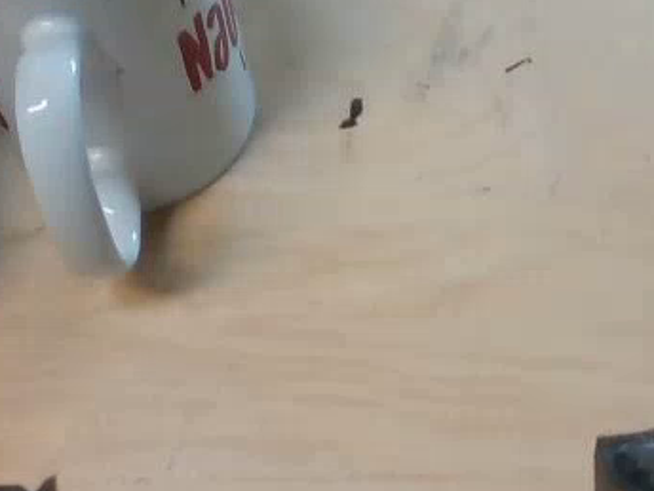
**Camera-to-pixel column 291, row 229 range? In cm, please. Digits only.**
34.9

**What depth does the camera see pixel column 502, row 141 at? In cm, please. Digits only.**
35.9

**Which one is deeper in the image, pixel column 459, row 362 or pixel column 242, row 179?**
pixel column 242, row 179

